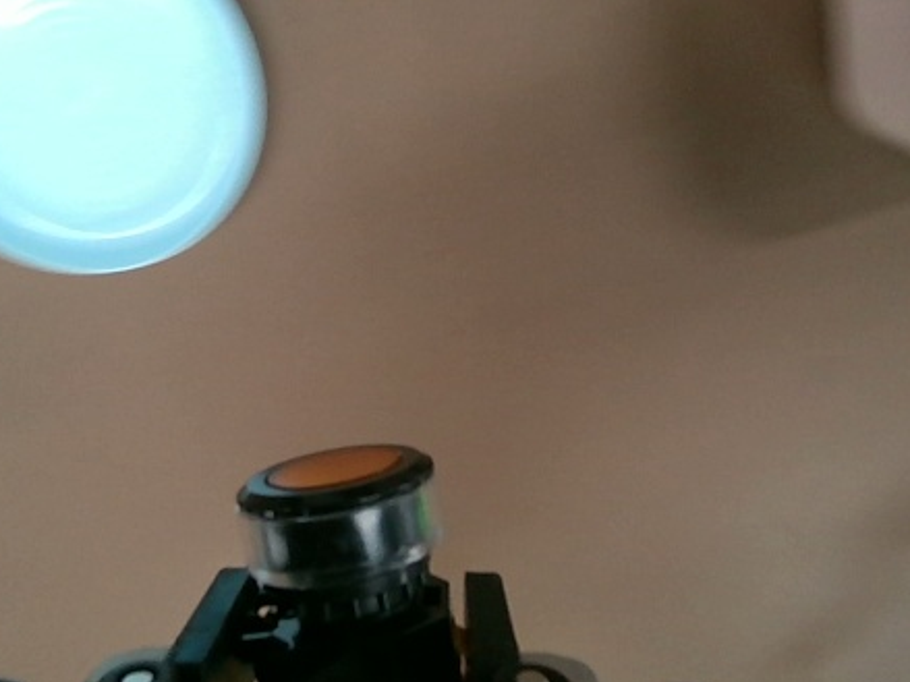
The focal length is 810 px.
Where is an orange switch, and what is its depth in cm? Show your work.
Pixel: (345, 537)
Endpoints: (256, 650), (454, 628)
Span in pixels = √((454 − 256)² + (650 − 628)²) = 199 px
True span ≈ 3.3 cm
Depth = focal length × true span / span in pixels = 810 × 3.3 / 199 = 13.4 cm
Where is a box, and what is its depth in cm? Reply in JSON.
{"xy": [898, 19], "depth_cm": 36.0}
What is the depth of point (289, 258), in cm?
46.8
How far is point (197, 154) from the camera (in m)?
0.428
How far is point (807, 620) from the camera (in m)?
0.646
